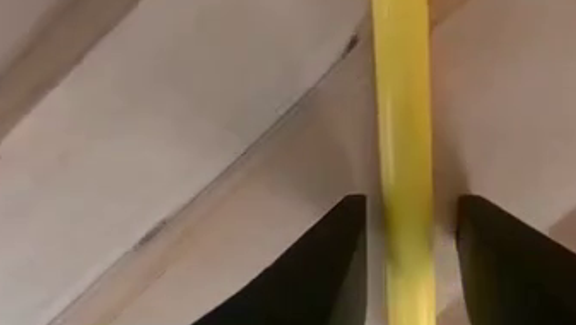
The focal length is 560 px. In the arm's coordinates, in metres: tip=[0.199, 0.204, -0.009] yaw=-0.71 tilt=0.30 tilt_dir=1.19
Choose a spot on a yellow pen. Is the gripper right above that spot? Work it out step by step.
Yellow pen: at (404, 178)
Where the gripper would land: (423, 217)
Error right in the picture ≈ -0.004 m
Error up in the picture ≈ 0.007 m
Picture right, in the arm's axes = (cos(yaw), sin(yaw)) = (cos(-0.71), sin(-0.71)) = (0.758, -0.652)
Picture up, in the arm's axes = (-sin(yaw), cos(yaw)) = (0.652, 0.758)
Move = error right × picture right + error up × picture up = -0.004 × (0.758, -0.652) + 0.007 × (0.652, 0.758) = (0.002, 0.008) m
Target = tip + move = (0.199, 0.204) + (0.002, 0.008) = (0.201, 0.212) m
Distance to move = √(0.002² + 0.008²) = 0.008 m
Lined up (within 0.02 m)? 0.008 < 0.02, so yes
